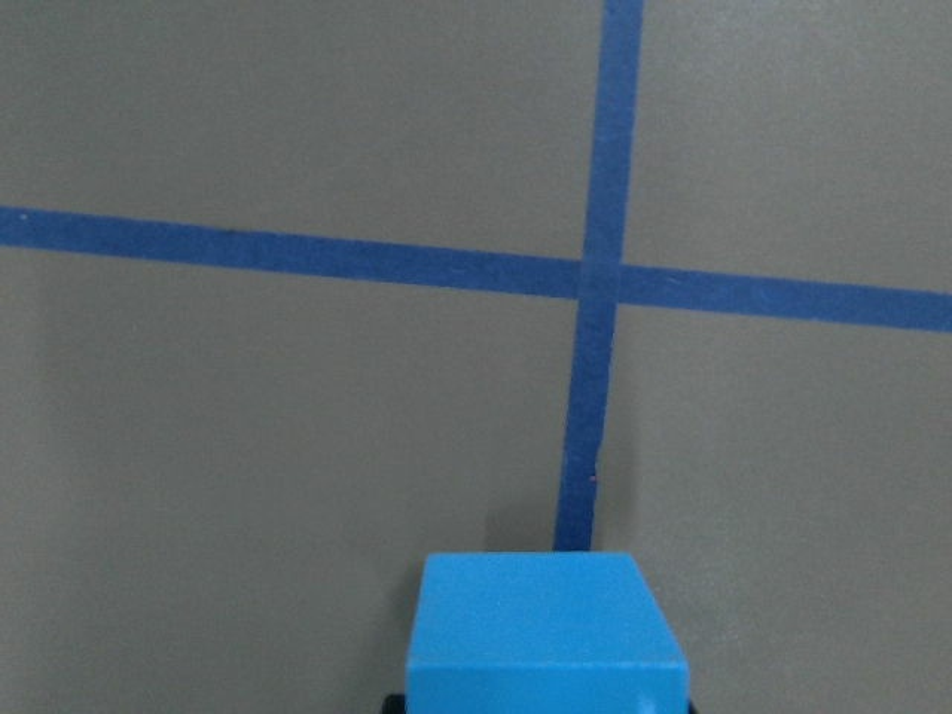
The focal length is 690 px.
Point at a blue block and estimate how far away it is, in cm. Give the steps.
Position in the image: (521, 632)
Opposite edges: (414, 632), (671, 632)
Apparent span = 671 - 414 = 257 px
Physical span: about 4.7 cm
Distance = focal length * physical span / apparent span = 690 * 4.7 / 257 = 12.6 cm
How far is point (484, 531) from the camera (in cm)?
18.1
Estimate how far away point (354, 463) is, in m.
0.18
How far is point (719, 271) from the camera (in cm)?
17.4
